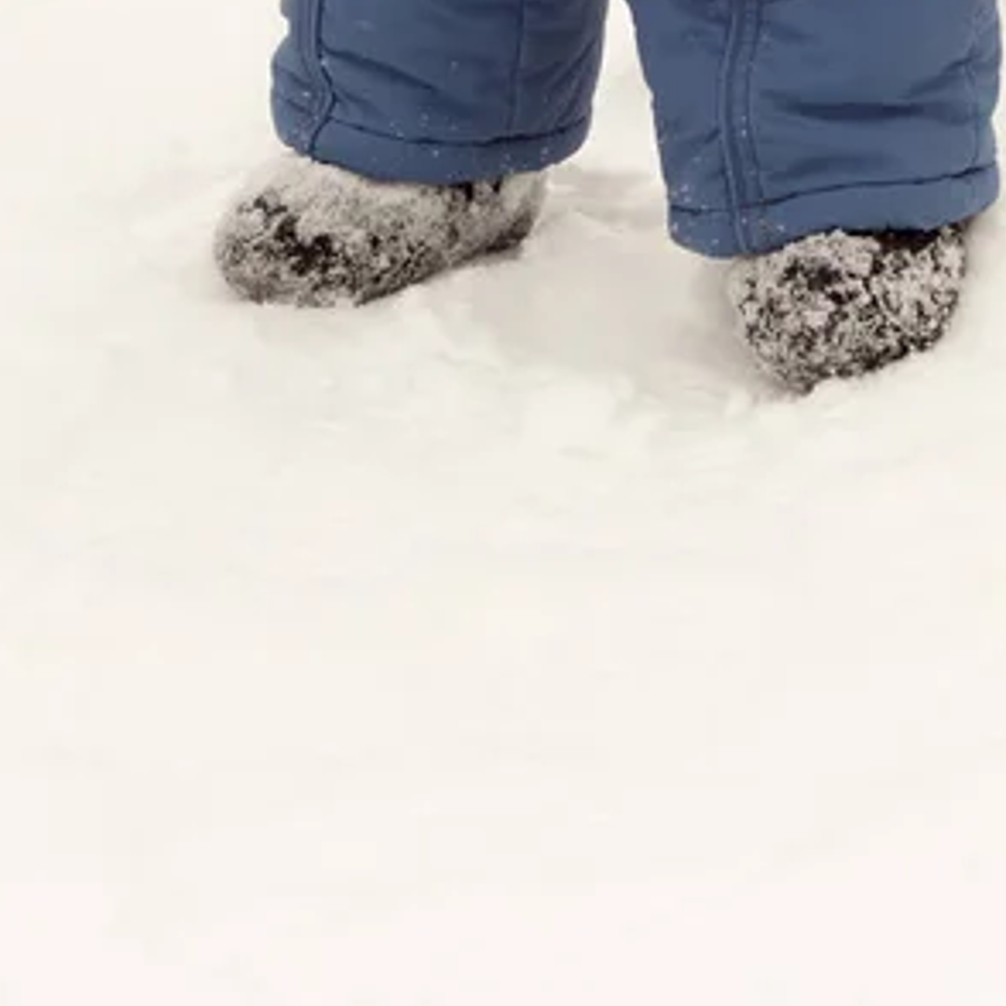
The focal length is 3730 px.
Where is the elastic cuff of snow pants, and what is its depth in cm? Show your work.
Position in the image: (840, 213)
Endpoints: (675, 237), (997, 189)
Apparent size = √((997 − 675)² + (237 − 189)²) = 326 px
Actual size ≈ 15.0 cm
Distance = focal length × actual size ÷ apparent size = 3730 × 15.0 ÷ 326 = 171.6 cm
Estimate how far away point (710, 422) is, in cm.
169.9
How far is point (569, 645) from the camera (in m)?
1.53
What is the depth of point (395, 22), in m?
1.78
